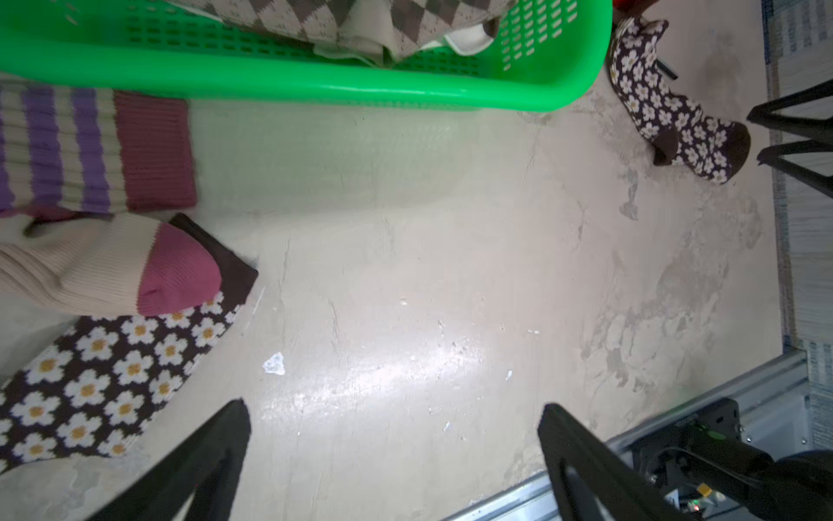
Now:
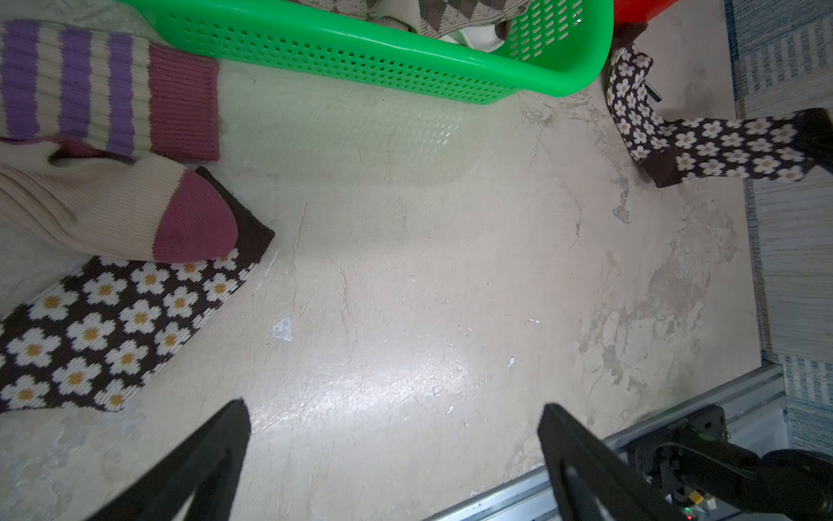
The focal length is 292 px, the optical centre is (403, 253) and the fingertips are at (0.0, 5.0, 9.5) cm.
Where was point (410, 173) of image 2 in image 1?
[396, 193]
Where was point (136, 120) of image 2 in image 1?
[109, 174]
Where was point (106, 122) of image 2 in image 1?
[80, 180]
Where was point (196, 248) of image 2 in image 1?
[180, 299]
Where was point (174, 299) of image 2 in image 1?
[165, 347]
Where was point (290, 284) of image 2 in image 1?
[278, 320]
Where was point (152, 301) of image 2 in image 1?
[144, 351]
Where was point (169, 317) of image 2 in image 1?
[161, 365]
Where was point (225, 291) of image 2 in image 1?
[213, 335]
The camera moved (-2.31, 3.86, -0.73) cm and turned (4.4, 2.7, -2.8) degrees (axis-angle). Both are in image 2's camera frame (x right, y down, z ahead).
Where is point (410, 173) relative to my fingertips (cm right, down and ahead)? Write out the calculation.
Match in image 1: (396, 193)
Lens distortion: small
Without the rotation = (396, 193) rotated by (-4.4, -2.7, 2.8) degrees = (385, 215)
Disparity in y = 215 - 173 = 42 px
Pixels from centre = 215 - 253 = -38 px
Depth = (focal length * move down - pixels from centre * move ahead) / disparity = (292 * 3.86 - (-38) * (-0.73)) / 42 = (1127.12 - 27.74) / 42 = 1099.38 / 42 = 26.2 cm
Right of the camera ≈ 0.6 cm
Down from the camera ≈ -6.7 cm
From the fingertips = (right, down, depth) - fingertips = (0.6, -6.7, 26.2) - (0.0, 5.0, 9.5) = (0.6, -11.7, 16.7) cm
Between the fingers? no
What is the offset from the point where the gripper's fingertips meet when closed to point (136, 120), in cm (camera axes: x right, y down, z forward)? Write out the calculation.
Match in image 1: (109, 174)
Lens distortion: small
Without the rotation = (109, 174) rotated by (-4.4, -2.7, 2.8) degrees = (90, 179)
Disparity in y = 179 - 120 = 59 px
Pixels from centre = 179 - 253 = -74 px
Depth = (focal length * move down - pixels from centre * move ahead) / disparity = (292 * 3.86 - (-74) * (-0.73)) / 59 = (1127.12 - 54.02) / 59 = 1073.1 / 59 = 18.2 cm
Right of the camera ≈ -16.7 cm
Down from the camera ≈ -7.8 cm
From the fingertips = (right, down, depth) - fingertips = (-16.7, -7.8, 18.2) - (0.0, 5.0, 9.5) = (-16.7, -12.8, 8.7) cm
Between the fingers? no
